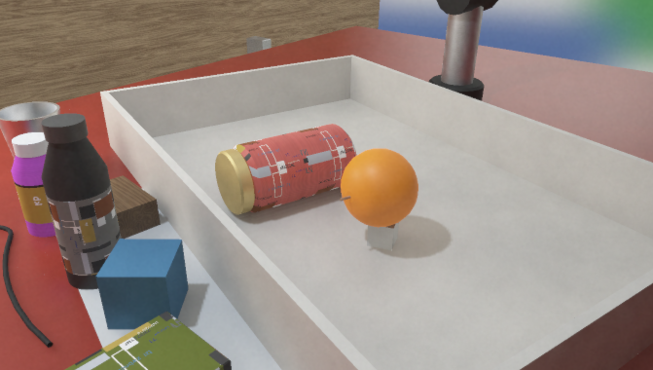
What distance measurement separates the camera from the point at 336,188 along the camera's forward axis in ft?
1.953

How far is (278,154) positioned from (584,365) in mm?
326

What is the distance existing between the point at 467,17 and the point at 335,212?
17.56 inches

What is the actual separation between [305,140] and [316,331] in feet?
0.923

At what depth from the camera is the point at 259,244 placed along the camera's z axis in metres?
0.506

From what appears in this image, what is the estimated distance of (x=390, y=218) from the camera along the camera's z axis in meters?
0.461

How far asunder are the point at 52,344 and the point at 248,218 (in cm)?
21.5

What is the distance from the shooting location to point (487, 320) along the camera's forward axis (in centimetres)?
41.5

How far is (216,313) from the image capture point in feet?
1.390

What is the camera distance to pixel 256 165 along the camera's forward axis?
51.9 cm

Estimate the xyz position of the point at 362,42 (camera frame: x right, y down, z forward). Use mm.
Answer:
(89, -353, 1312)

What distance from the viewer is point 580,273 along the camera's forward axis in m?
0.472

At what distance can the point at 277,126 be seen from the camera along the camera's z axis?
785mm

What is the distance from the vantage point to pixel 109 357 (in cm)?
34.9

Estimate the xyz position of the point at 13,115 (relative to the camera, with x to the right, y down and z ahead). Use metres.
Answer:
(-0.363, -0.081, 0.621)

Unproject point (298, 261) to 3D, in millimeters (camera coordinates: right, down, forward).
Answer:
(-26, 70, 483)

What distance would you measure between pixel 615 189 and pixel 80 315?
0.518 m
